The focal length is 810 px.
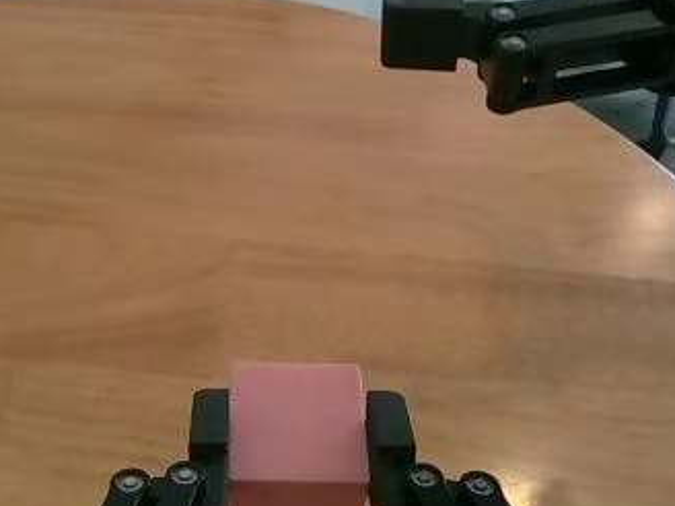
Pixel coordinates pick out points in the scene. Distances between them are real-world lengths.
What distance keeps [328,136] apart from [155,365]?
0.17 metres

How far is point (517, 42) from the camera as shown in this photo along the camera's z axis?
0.564 ft

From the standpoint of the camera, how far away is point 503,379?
0.31 m

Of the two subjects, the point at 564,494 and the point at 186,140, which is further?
the point at 186,140

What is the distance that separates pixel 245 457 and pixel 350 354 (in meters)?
0.15

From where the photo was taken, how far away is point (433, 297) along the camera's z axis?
341mm

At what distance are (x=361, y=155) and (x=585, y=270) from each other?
0.12 meters

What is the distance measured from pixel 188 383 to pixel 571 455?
0.14 meters

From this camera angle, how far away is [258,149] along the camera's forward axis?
40.1 centimetres

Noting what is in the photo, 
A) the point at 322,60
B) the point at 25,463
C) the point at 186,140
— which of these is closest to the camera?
the point at 25,463

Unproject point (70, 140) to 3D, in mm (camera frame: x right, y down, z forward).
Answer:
(-134, -56, 393)

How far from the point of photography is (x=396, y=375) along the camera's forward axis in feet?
1.02

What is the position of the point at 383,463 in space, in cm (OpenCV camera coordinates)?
(0.9, 4.1, 16.0)

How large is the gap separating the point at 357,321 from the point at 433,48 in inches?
6.30

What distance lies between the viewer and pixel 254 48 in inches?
18.46

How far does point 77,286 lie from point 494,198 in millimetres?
196

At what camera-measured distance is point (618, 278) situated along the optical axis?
0.36 metres

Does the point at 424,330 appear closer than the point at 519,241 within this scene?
Yes

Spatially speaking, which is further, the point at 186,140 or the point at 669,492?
the point at 186,140

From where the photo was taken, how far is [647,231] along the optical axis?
0.38m

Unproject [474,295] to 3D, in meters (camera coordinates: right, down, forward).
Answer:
(0.056, 0.017, 0.344)

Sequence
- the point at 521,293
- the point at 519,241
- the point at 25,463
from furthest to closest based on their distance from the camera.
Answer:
the point at 519,241
the point at 521,293
the point at 25,463

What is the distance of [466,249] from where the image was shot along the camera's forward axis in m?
0.36
